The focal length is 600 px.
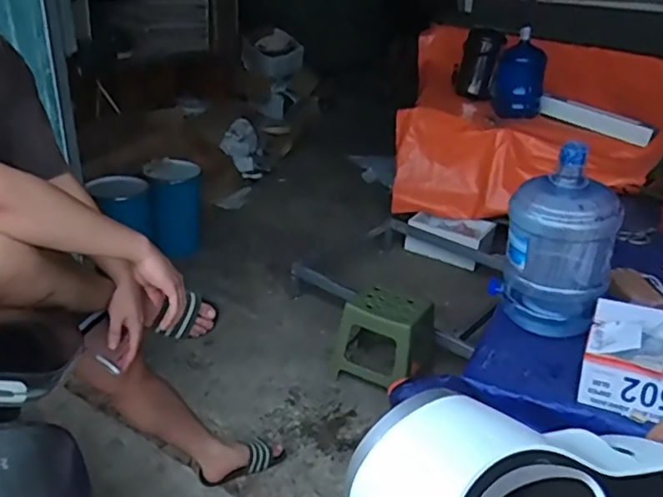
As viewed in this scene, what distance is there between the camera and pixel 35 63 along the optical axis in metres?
1.593

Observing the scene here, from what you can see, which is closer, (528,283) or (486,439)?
(486,439)

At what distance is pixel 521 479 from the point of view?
452 millimetres

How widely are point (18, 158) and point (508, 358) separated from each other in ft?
3.859

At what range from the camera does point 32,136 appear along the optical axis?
113.7 centimetres

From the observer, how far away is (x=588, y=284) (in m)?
1.522

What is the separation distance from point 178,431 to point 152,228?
1274 mm

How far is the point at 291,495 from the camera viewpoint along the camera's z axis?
1695 millimetres

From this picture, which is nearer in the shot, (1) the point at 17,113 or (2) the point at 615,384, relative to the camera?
(1) the point at 17,113

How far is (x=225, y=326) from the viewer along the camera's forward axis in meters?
2.242

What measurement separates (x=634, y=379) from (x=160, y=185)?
2.125 meters

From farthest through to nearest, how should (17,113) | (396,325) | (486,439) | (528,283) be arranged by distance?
(396,325), (528,283), (17,113), (486,439)

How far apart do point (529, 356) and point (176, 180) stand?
1.856 metres

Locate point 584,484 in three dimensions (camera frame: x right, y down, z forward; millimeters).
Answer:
(199, 186, 471)

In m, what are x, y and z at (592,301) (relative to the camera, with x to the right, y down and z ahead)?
(0.654, 0.133, 1.499)

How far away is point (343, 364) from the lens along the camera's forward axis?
223.4 cm

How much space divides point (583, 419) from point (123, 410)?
1.095 m

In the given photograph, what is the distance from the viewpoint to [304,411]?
6.587 feet

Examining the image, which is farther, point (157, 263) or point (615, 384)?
point (615, 384)

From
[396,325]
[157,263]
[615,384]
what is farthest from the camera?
[396,325]

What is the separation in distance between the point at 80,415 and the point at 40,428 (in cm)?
118.7

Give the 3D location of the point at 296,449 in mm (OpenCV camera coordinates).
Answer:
(-107, 611, 1825)

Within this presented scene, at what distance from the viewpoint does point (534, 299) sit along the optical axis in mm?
1525
